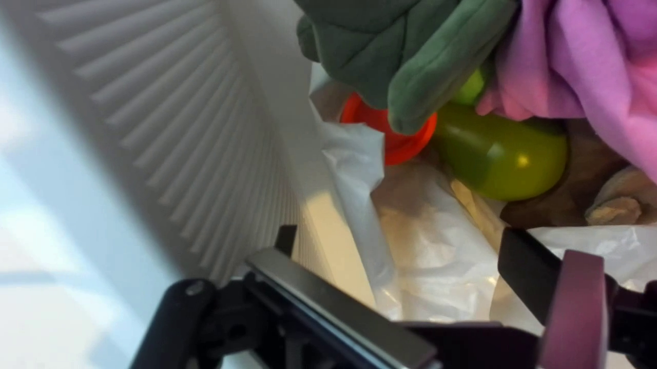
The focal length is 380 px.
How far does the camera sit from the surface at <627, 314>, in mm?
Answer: It's roughly 91 mm from the lens.
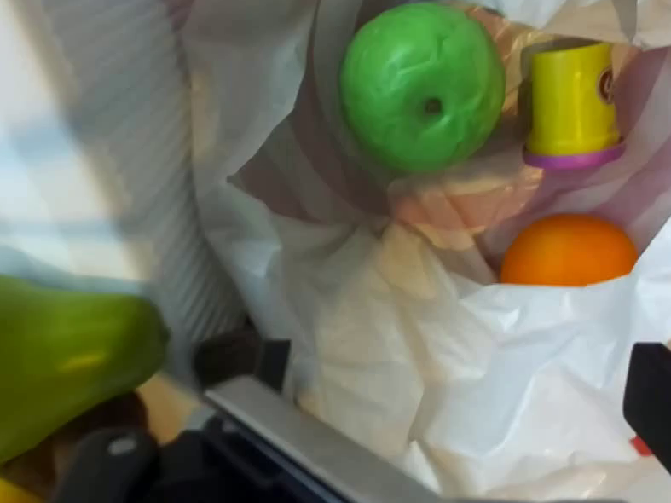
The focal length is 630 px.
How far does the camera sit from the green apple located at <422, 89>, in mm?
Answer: It's roughly 275 mm from the lens.
